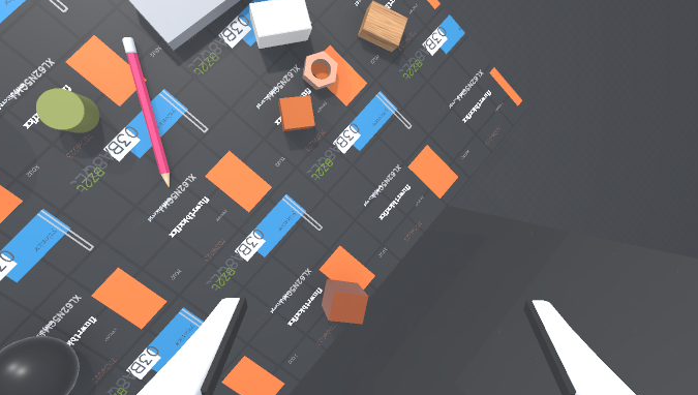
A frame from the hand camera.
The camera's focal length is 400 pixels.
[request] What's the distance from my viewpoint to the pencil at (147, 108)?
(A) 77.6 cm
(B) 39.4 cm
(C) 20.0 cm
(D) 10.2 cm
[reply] B
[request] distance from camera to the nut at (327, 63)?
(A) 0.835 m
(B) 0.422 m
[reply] B
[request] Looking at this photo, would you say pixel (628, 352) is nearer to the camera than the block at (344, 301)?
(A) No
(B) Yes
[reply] A
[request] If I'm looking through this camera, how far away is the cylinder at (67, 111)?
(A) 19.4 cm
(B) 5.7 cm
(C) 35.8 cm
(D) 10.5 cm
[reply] C
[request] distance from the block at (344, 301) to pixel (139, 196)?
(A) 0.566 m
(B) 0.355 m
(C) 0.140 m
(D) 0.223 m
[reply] D
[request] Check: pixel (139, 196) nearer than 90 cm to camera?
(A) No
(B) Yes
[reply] B
